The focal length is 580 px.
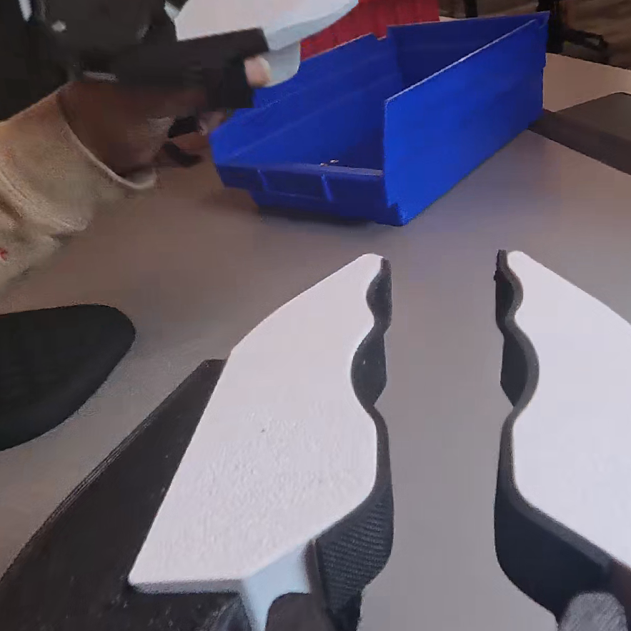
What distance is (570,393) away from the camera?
0.081 m

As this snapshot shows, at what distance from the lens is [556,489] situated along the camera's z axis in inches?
2.68

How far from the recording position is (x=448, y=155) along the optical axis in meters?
0.476

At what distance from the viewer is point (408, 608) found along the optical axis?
0.208 metres

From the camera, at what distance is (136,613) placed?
2.63 inches

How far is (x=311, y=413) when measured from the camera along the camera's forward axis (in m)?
0.087

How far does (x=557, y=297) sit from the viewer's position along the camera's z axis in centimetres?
10.2

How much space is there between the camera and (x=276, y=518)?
7.3cm

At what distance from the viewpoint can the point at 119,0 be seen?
0.985 ft
